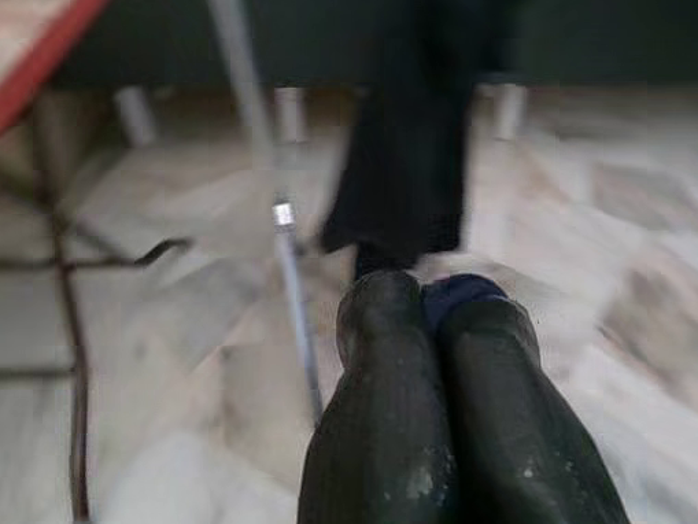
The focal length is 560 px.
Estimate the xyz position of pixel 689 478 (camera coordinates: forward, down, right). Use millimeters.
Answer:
(845, 348, 548)

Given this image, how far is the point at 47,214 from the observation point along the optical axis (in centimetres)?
76.9

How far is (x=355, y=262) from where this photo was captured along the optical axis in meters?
0.758

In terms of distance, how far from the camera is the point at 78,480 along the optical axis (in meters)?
0.812

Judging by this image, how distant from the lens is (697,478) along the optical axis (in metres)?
0.844

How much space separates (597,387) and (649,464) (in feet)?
0.503

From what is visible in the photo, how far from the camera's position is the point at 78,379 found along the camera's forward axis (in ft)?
2.772

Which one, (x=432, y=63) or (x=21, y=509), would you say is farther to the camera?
(x=21, y=509)

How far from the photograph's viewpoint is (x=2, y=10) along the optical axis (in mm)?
319

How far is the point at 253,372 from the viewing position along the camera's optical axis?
1.014 meters

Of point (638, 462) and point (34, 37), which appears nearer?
point (34, 37)

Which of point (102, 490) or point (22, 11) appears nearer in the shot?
point (22, 11)

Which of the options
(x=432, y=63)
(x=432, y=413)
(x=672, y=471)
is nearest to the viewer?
(x=432, y=413)

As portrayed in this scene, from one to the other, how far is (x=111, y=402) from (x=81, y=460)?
0.167 m

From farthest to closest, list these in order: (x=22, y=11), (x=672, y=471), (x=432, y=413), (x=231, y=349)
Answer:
(x=231, y=349)
(x=672, y=471)
(x=22, y=11)
(x=432, y=413)

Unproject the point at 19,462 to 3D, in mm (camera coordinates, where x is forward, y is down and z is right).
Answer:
(909, 319, -519)

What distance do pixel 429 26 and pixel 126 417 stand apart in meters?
0.788

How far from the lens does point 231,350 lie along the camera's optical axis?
1.052 metres

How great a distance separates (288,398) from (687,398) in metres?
0.710

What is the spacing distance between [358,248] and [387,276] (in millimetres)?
641

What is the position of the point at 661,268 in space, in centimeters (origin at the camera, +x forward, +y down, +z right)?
(117.9, 1.3, 69.0)

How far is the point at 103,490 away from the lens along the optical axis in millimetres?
872

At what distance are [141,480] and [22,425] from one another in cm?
24.2
